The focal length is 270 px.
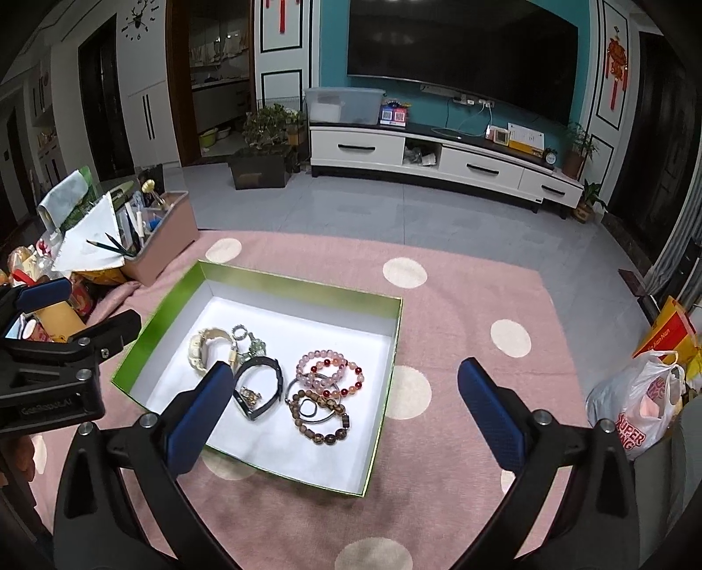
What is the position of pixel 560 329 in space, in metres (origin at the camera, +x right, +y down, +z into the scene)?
(0.356, 0.076, 0.343)

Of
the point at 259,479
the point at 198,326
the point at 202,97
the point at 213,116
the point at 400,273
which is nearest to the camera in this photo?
the point at 259,479

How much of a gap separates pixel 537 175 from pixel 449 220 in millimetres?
809

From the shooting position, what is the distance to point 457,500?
0.190 meters

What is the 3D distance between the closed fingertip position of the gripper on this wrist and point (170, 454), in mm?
92

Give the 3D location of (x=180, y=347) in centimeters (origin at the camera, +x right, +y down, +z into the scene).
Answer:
(-22.7, 8.5, 30.9)

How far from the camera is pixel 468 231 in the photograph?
1.375 m

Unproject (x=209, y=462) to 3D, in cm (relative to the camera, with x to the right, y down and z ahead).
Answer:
(-14.5, 18.8, 21.1)

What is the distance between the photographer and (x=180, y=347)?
1.015ft

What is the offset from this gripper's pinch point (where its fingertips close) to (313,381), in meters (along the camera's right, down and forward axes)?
(-0.039, 0.070, 0.154)

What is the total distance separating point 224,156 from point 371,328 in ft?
8.654

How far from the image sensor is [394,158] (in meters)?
1.568

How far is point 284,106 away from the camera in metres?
1.652

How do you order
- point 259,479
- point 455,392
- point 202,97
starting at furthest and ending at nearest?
point 202,97
point 455,392
point 259,479

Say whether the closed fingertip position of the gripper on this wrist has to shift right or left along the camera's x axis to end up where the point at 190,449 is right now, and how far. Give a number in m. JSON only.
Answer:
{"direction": "left", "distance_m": 0.052}

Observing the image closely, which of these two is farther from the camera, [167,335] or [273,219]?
[273,219]

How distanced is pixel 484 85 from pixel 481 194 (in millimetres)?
810

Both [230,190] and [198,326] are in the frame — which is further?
[230,190]

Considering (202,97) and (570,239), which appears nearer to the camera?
(570,239)

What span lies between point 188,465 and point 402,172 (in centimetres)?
179.4

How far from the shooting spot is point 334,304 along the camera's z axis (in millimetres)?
320

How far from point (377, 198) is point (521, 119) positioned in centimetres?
130.3

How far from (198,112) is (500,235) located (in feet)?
10.066

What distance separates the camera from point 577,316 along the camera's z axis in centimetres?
95.2

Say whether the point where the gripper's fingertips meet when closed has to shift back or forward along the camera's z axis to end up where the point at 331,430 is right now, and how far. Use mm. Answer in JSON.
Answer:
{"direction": "forward", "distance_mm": 121}

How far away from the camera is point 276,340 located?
33.1cm

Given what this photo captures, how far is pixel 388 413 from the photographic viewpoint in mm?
268
